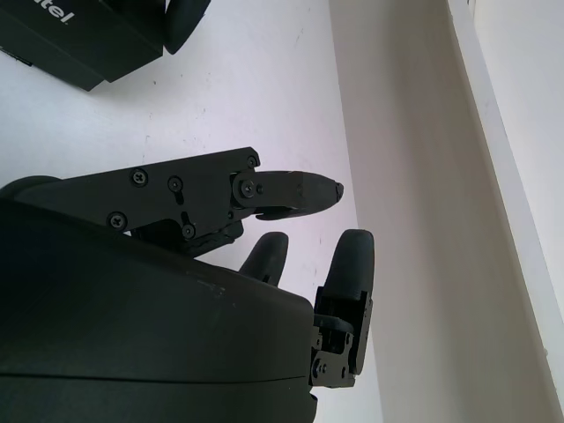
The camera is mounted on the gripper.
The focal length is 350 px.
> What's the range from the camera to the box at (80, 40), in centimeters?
The depth is 16.5 cm.
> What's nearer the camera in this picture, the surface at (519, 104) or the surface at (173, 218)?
The surface at (173, 218), by the look of it.
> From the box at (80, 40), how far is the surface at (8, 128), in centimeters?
Around 5.5 cm, point to point.
